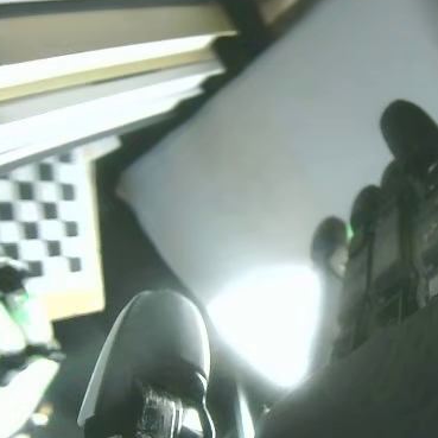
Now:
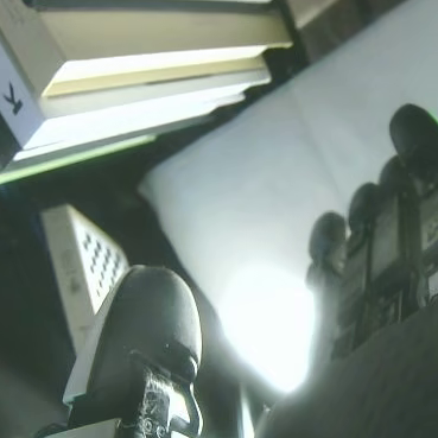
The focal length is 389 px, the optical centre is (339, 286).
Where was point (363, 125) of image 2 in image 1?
[324, 109]
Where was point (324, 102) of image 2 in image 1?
[284, 89]
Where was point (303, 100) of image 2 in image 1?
[263, 88]
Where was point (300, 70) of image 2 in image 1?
[253, 58]
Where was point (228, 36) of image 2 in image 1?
[168, 29]
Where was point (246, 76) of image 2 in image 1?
[197, 68]
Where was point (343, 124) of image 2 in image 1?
[305, 109]
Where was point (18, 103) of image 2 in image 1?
out of view
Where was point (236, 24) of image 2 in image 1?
[176, 17]
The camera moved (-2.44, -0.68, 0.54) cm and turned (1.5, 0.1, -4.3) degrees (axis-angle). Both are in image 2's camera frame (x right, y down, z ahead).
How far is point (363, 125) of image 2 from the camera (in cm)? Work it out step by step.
In image 1: (324, 109)
Lens distortion: small
Without the rotation = (324, 109) rotated by (-1.5, -0.1, 4.3) degrees = (336, 120)
Shift in x = 336 - 363 = -27 px
Pixels from centre = 336 - 339 = -3 px
Depth = (focal length · move right - pixels from centre · move ahead) / shift = (389 · (-2.44) - (-3) · 0.54) / (-27) = (-949.16 - (-1.62)) / (-27) = -947.54 / (-27) = 35.1 cm
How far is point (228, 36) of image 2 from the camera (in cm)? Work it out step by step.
In image 1: (168, 29)
Lens distortion: small
Without the rotation = (168, 29) rotated by (-1.5, -0.1, 4.3) degrees = (189, 31)
Shift in x = 189 - 228 = -39 px
Pixels from centre = 189 - 339 = -150 px
Depth = (focal length · move right - pixels from centre · move ahead) / shift = (389 · (-2.44) - (-150) · 0.54) / (-39) = (-949.16 - (-81)) / (-39) = -868.16 / (-39) = 22.3 cm
